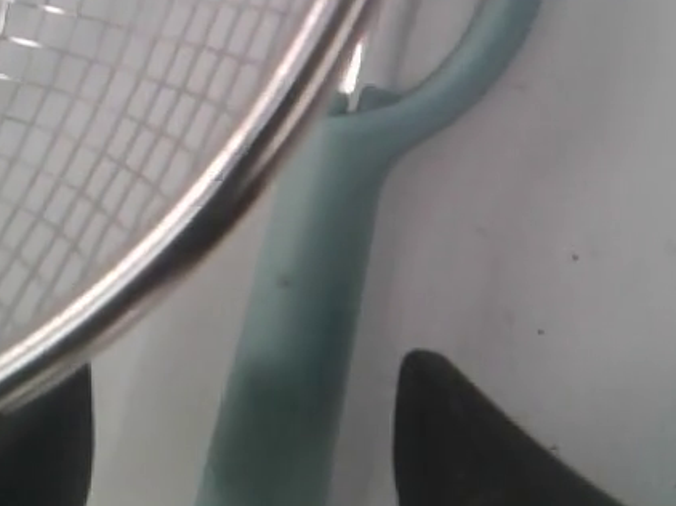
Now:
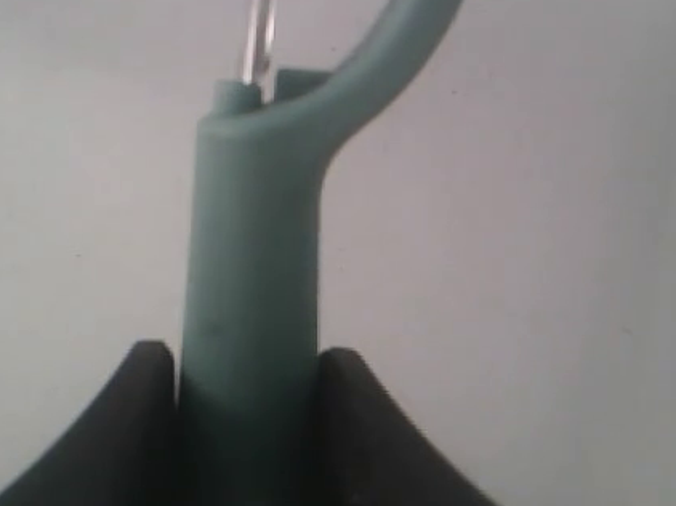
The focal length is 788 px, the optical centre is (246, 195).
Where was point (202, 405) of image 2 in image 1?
moved
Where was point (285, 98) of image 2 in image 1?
moved
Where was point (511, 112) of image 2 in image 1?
out of view
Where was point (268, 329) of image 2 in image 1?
moved
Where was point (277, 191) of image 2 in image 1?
moved
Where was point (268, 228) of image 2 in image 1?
moved
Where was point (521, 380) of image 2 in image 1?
out of view
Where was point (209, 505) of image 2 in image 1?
moved
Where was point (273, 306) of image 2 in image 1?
moved
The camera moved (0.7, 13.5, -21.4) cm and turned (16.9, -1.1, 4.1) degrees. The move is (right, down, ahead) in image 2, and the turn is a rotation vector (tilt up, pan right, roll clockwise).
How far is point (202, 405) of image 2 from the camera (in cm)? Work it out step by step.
In image 1: it moved, so can't triangulate
Depth by eye ≈ 10.7 cm
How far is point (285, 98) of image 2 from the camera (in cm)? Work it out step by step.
In image 1: it moved, so can't triangulate
Depth by eye ≈ 11.3 cm
